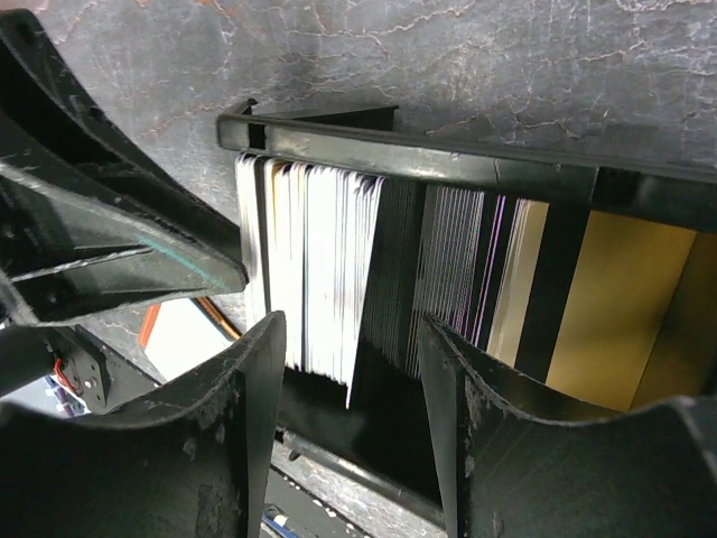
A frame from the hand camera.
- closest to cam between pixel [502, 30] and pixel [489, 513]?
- pixel [489, 513]
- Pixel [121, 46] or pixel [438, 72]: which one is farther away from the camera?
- pixel [121, 46]
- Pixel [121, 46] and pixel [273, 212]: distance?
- 7in
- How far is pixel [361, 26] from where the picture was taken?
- 7in
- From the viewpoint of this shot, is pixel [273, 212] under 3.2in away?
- no
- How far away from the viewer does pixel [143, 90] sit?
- 10in
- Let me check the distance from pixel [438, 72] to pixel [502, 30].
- 1in
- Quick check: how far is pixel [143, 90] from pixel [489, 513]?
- 11in
